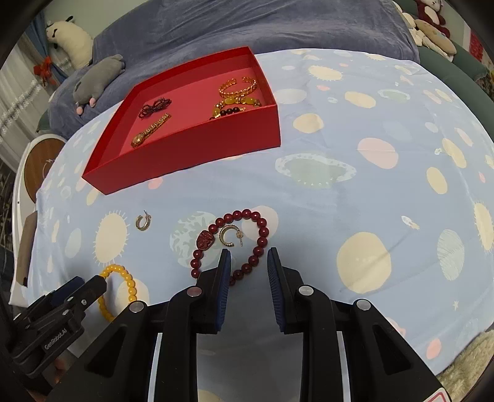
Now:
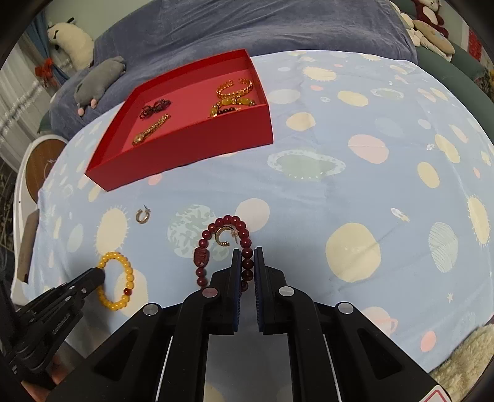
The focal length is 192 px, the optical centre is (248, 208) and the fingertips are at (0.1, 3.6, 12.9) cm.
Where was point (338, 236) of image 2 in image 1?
[349, 246]
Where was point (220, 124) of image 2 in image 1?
[225, 125]
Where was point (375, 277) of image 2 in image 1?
[386, 288]
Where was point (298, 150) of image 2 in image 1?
[307, 154]
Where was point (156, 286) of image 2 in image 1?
[158, 297]
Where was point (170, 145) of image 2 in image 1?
[172, 148]
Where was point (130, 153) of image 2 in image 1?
[129, 155]
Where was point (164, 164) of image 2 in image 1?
[165, 167]
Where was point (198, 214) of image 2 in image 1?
[203, 222]
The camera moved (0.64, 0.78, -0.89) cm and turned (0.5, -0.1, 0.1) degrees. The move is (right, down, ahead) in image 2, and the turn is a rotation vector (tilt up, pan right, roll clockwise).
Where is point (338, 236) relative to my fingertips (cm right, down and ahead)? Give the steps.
Same point in image 1: (349, 246)
Lens distortion: too large to triangulate
Depth by eye ≈ 13.5 cm
Right of the camera ≈ 6.9 cm
Down from the camera ≈ 2.1 cm
Offset = (right, down, depth) − fingertips = (6.9, 2.1, 13.5) − (0.1, 3.6, 12.9) = (6.8, -1.5, 0.6) cm
If I closed now, would that point be between the fingertips? no
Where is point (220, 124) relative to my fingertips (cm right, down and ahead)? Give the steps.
Same point in image 1: (225, 125)
Lens distortion: small
With the camera's turn undone = (225, 125) rotated by (-0.5, 0.1, -0.1) degrees = (225, 127)
Disparity in x = 225 − 220 = 5 px, too small to triangulate
Depth by eye ≈ 16.3 cm
Right of the camera ≈ -2.5 cm
Down from the camera ≈ -7.6 cm
Offset = (right, down, depth) − fingertips = (-2.5, -7.6, 16.3) − (0.1, 3.6, 12.9) = (-2.6, -11.2, 3.4) cm
If I closed now, would that point be between the fingertips? no
